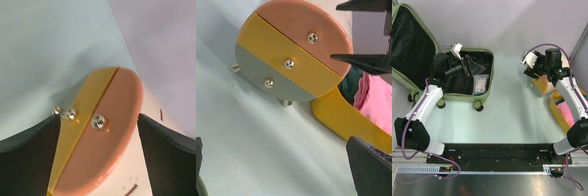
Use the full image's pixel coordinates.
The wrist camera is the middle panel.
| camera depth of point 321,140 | 26 inches. |
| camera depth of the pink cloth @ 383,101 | 27 inches. |
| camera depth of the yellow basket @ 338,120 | 26 inches. |
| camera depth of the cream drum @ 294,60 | 20 inches. |
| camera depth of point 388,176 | 4 inches. |
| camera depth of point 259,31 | 19 inches. |
